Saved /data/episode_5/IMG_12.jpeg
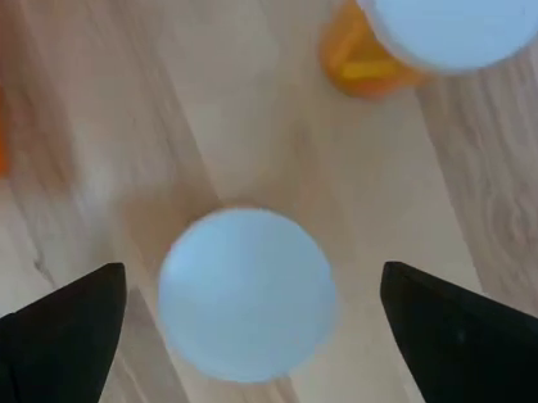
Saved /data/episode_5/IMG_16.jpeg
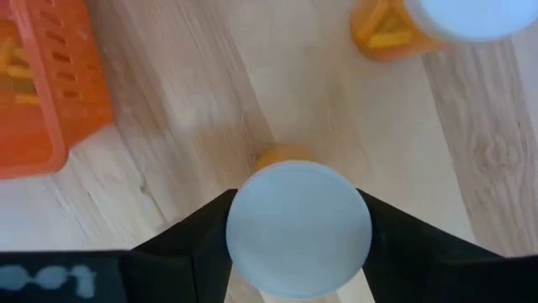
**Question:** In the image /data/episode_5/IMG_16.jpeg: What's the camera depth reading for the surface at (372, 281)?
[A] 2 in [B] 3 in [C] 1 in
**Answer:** B

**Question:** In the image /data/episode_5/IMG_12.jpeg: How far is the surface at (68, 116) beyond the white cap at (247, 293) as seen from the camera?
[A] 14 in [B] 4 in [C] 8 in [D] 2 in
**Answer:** D

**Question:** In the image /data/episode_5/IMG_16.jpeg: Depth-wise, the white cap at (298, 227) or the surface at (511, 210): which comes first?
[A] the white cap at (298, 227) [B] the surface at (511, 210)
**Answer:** A

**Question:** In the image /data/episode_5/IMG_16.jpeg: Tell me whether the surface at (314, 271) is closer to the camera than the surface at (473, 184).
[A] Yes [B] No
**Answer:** A

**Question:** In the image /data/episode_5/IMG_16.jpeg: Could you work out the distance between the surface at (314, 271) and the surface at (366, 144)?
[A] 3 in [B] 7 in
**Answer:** A

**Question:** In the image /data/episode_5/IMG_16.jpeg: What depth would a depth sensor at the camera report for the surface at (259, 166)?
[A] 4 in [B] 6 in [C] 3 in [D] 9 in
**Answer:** B

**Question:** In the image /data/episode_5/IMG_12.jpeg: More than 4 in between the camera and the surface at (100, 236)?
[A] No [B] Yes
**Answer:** B

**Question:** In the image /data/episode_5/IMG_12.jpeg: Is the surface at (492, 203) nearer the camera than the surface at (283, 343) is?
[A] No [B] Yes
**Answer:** A

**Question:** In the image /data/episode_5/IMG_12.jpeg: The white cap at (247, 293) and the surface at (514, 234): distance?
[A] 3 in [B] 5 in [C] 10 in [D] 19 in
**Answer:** B

